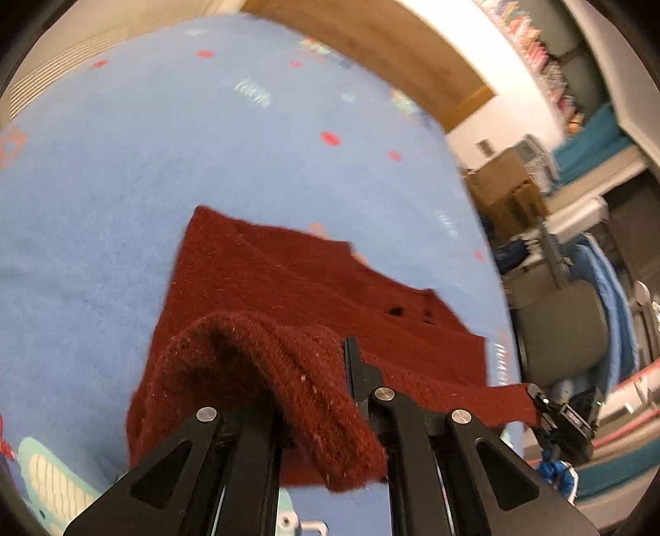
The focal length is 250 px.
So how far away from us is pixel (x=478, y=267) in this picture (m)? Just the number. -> 0.747
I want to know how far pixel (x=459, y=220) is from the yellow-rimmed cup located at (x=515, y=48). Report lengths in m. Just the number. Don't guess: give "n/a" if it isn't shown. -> n/a
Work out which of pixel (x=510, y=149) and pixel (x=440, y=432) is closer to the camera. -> pixel (x=440, y=432)
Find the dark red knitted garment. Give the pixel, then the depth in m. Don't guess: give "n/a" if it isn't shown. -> (x=297, y=288), 0.306 m
